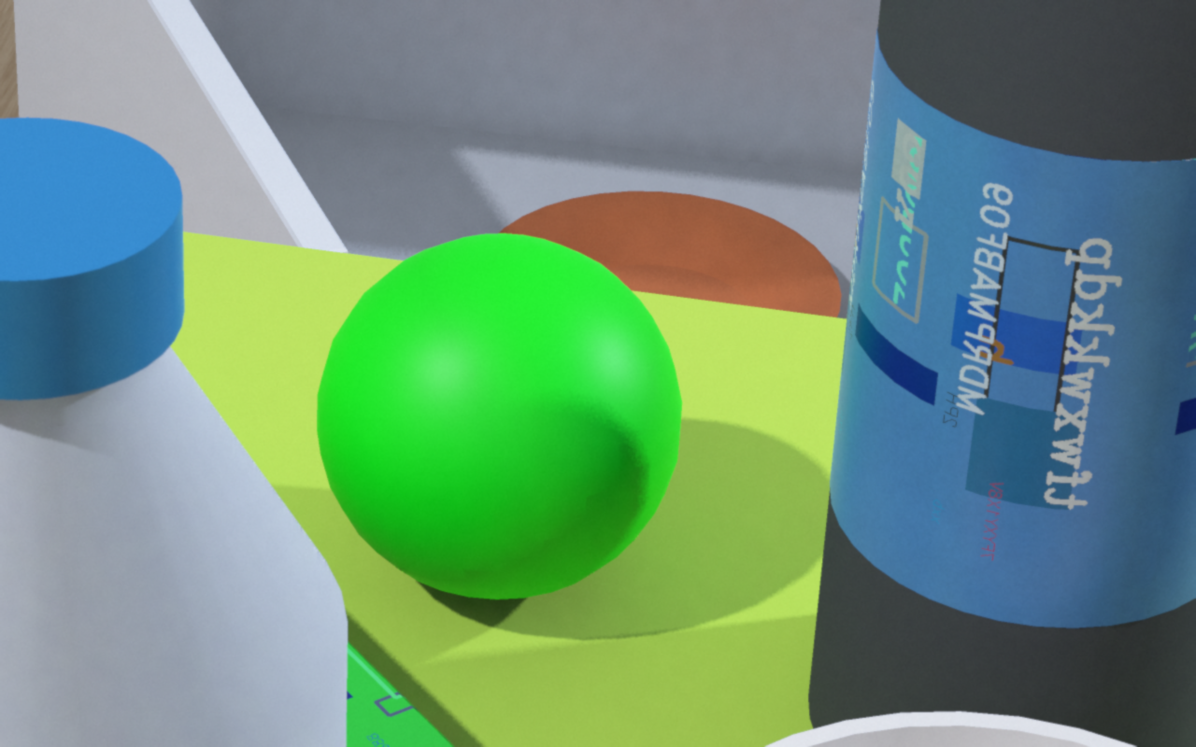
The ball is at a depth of 21 in.
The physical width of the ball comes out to 2 in.
